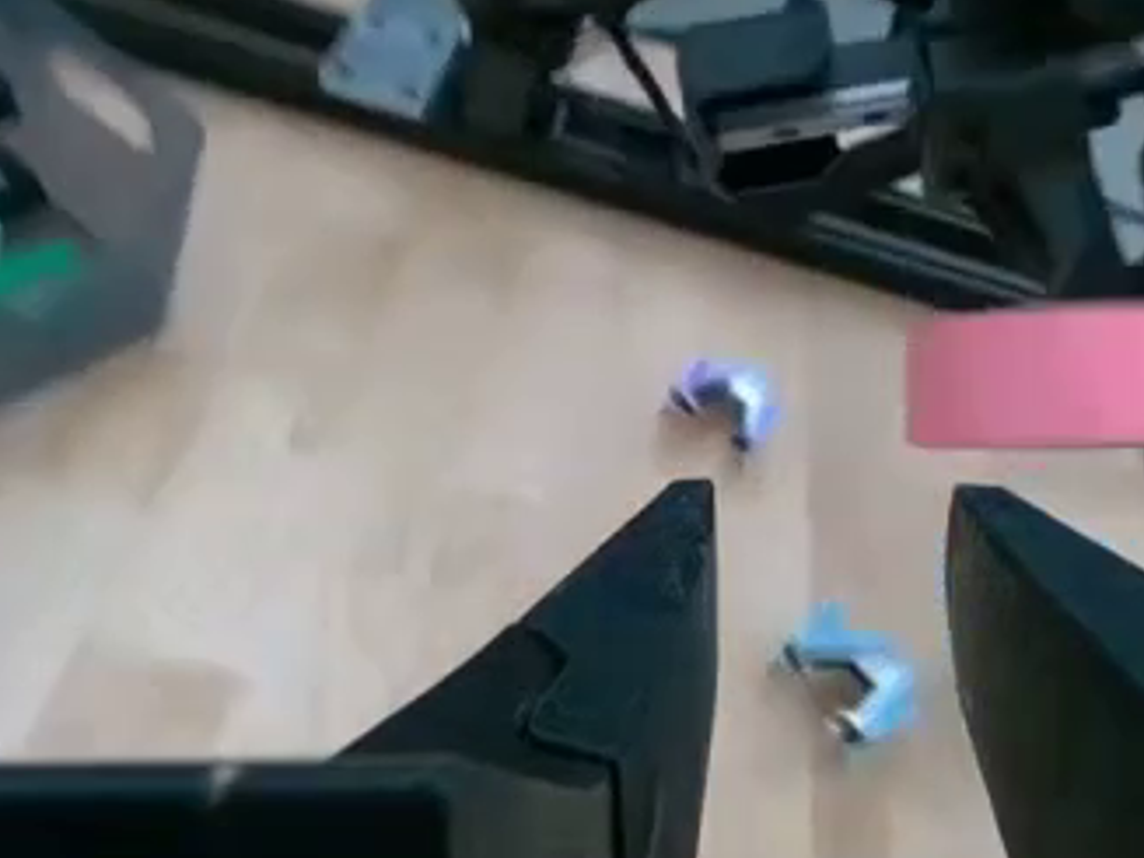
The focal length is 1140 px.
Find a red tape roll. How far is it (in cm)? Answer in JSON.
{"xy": [1079, 376], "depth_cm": 20.5}
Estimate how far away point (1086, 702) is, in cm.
7.5
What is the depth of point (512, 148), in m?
0.555
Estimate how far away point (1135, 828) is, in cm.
6.9
